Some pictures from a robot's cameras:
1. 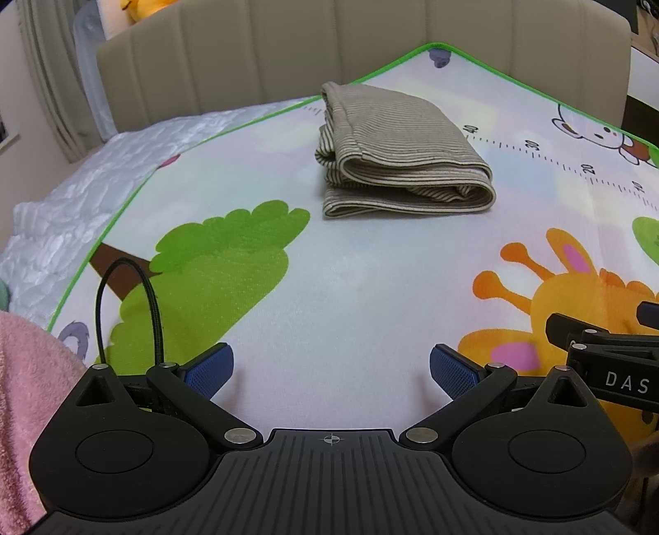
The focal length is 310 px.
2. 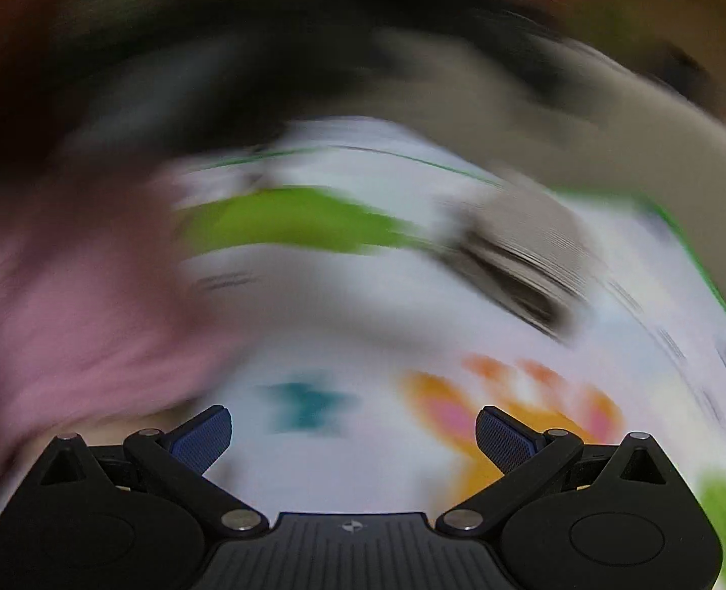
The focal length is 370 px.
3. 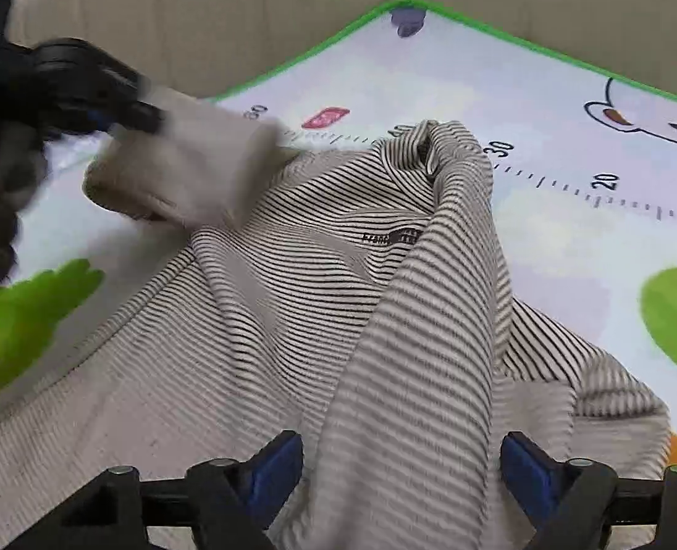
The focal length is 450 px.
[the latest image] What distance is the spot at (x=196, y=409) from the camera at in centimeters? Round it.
20 cm from the camera.

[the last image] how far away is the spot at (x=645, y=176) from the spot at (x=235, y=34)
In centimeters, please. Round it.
They're about 59 cm apart.

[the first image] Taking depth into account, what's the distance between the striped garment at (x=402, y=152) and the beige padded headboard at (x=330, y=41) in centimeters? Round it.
About 46 cm apart.

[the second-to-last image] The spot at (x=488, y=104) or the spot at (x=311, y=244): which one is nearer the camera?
That would be the spot at (x=311, y=244).

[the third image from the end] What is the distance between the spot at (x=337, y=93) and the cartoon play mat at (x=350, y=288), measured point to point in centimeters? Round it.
That's roughly 23 cm.

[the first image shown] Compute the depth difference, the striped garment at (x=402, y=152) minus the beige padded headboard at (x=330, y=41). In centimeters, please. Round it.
-26 cm.

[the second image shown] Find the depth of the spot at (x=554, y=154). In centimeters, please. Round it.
64 cm, roughly.

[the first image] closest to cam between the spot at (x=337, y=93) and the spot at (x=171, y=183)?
Looks like the spot at (x=337, y=93).

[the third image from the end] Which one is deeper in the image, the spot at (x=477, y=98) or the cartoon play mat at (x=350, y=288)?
I think the spot at (x=477, y=98).

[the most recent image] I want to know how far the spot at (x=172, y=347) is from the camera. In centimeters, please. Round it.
The depth is 24 cm.

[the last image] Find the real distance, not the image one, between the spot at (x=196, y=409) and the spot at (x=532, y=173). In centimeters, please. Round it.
Around 30 cm.

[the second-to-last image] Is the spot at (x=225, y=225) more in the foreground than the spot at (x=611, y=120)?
yes

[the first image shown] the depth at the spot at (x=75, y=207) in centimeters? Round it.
Looks like 42 cm.

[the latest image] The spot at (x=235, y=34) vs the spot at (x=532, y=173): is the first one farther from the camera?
yes

